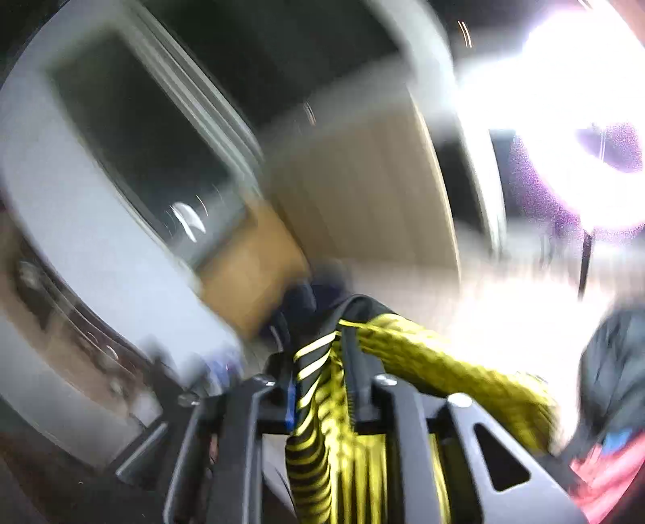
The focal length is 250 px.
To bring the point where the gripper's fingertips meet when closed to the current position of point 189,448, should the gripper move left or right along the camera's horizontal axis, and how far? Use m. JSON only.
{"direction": "left", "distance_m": 0.037}

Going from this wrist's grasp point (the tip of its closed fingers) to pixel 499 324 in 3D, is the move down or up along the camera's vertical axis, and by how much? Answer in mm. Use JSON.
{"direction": "down", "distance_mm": 76}

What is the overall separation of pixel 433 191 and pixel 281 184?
1.423 ft

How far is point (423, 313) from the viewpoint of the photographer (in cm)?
52.4

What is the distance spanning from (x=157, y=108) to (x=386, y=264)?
100.2 centimetres

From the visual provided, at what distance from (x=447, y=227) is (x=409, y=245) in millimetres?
117

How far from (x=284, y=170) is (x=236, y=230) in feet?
0.872

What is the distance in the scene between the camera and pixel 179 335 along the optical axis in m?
0.724

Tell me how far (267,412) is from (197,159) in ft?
3.102

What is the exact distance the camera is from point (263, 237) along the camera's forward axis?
2.830ft

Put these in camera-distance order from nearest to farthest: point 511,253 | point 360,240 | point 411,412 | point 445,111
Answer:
point 411,412 < point 445,111 < point 511,253 < point 360,240

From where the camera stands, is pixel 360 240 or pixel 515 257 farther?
pixel 360 240

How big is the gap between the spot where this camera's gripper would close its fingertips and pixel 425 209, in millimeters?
463

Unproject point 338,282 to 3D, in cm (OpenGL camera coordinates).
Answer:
(5.0, -3.9, -70.2)

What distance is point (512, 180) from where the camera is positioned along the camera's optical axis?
42.3cm

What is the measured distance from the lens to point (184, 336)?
0.734 metres

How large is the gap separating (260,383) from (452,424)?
0.062m

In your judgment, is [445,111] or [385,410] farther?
[445,111]

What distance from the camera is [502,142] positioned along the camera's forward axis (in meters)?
0.375

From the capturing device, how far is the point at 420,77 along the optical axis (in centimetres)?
32.9

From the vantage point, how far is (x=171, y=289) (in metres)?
0.730

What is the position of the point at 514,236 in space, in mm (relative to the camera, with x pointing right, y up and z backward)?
(512, 87, -508)

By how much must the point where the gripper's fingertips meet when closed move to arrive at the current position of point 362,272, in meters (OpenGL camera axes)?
(0.122, 0.025, -0.610)

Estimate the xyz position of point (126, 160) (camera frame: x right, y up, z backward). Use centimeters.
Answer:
(-69.1, 38.6, -61.4)

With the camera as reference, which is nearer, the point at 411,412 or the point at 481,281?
the point at 411,412

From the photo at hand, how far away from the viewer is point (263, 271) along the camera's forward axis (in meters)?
0.853

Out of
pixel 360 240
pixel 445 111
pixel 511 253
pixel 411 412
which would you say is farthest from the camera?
pixel 360 240
